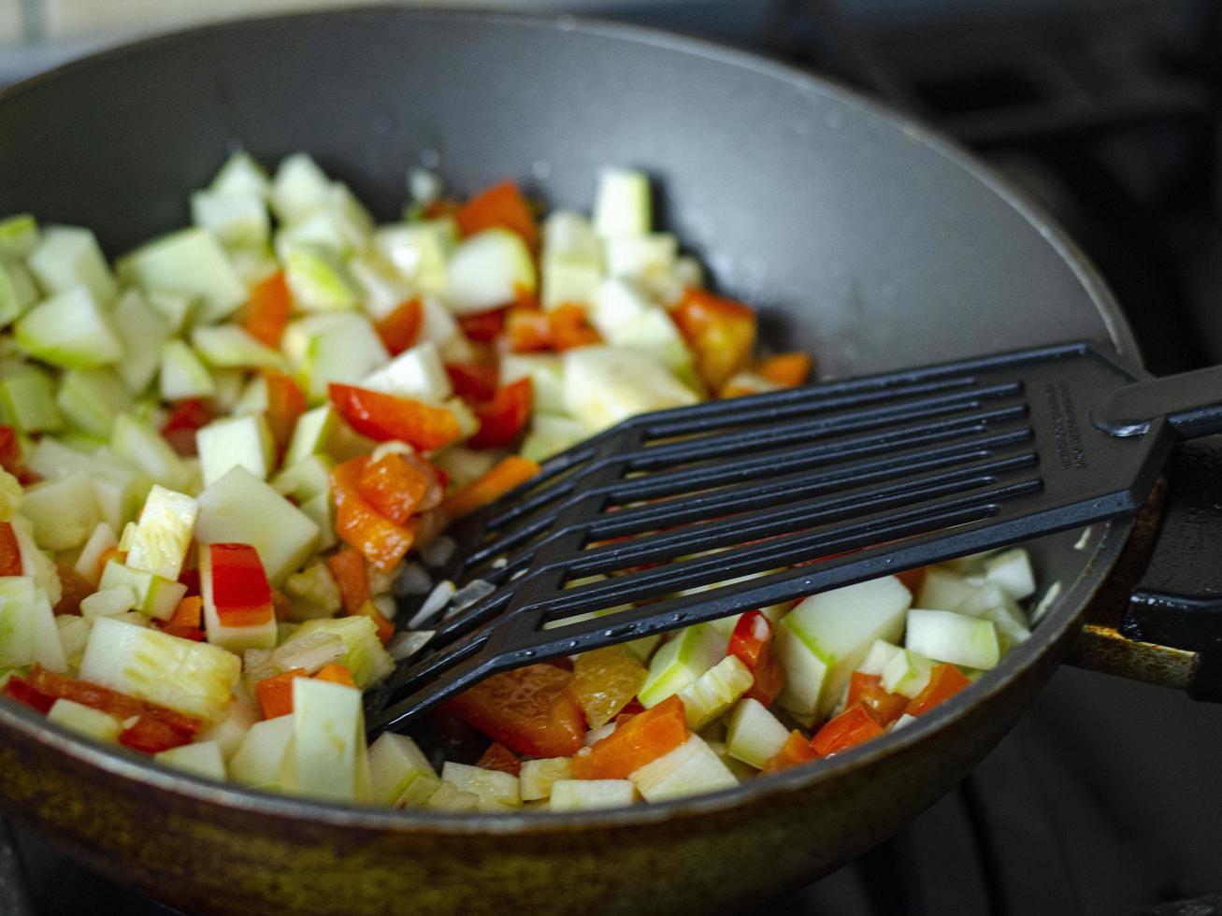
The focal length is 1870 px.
How far is the diced zucchini near (162,668) from where the picture was taken? I need it in millimeters. 299
How far is the diced red pepper near (525,711) from where the picture was taken? I need it in millimeters. 322
Please, the length of the diced zucchini near (162,668)? I need it in millimeters. 24
How far does the diced zucchini near (162,668) sit from the diced red pepper near (525,711)? I need it in millimeters. 62
